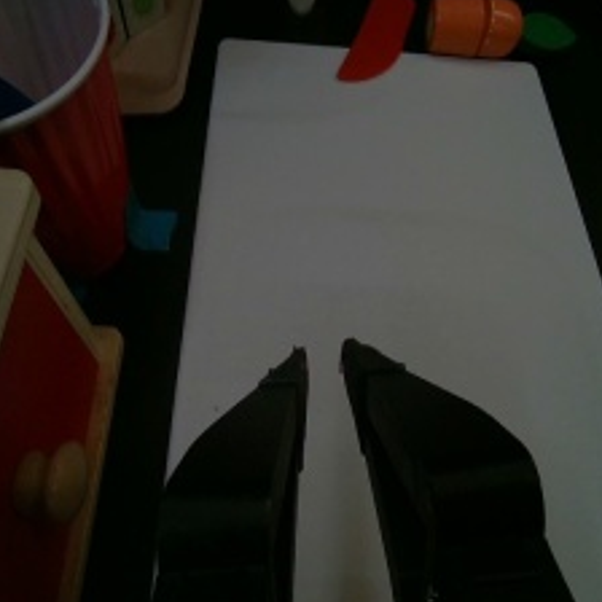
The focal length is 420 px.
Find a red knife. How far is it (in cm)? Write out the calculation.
Pixel: (380, 17)
Edges: (366, 10), (410, 28)
Span in pixels = √((410 - 366)² + (28 - 10)²) = 48 px
Real span ≈ 3.8 cm
Depth = focal length × real span / span in pixels = 420 × 3.8 / 48 = 33.2 cm
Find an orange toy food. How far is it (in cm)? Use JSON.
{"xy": [477, 25], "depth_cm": 30.2}
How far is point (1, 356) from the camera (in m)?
0.134
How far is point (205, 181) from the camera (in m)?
0.261
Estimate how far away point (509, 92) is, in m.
0.310
